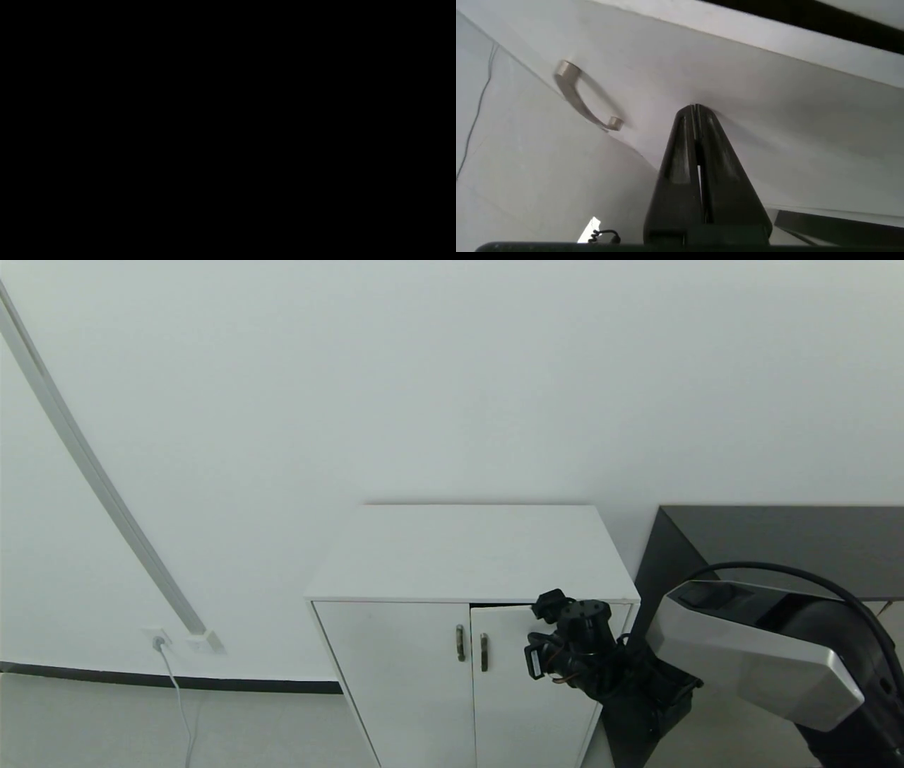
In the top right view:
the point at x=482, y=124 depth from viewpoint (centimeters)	104.8
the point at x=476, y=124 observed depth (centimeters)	105.2
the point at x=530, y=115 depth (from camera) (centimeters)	103.1
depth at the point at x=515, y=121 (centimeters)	103.0
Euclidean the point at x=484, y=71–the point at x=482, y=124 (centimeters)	28.0
